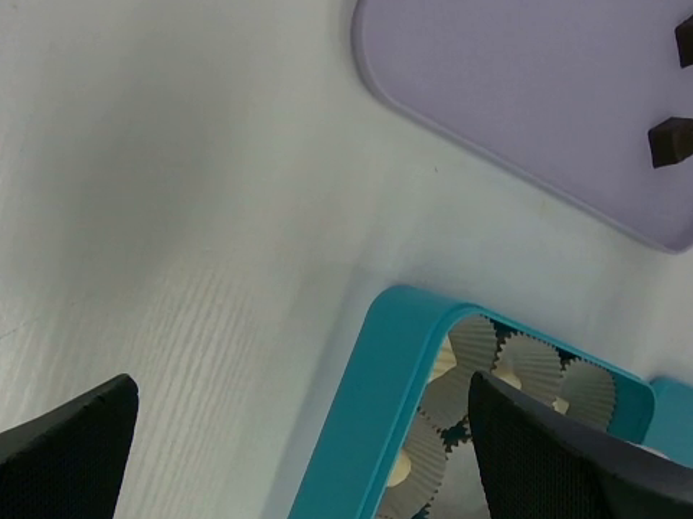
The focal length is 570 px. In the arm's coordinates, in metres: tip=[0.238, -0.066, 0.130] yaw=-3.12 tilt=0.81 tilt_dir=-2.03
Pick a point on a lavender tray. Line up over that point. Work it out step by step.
Lavender tray: pixel (543, 64)
Spot straight below the gripper: (182, 308)
Offset right in the picture ≈ 0.211 m
Offset up in the picture ≈ 0.124 m
Picture right, in the arm's axes = (cos(yaw), sin(yaw)) = (cos(-3.12), sin(-3.12)) = (-1.000, -0.022)
Picture up, in the arm's axes = (-sin(yaw), cos(yaw)) = (0.022, -1.000)
Move = offset right · picture right + offset up · picture up = 0.211 · (-1.000, -0.022) + 0.124 · (0.022, -1.000) = (-0.208, -0.129) m
Target = tip + move = (0.238, -0.066) + (-0.208, -0.129) = (0.030, -0.195) m
Length of the move = √((-0.208)² + (-0.129)²) = 0.245 m
Lined up already (within 0.02 m)? 0.245 ≥ 0.02, so no
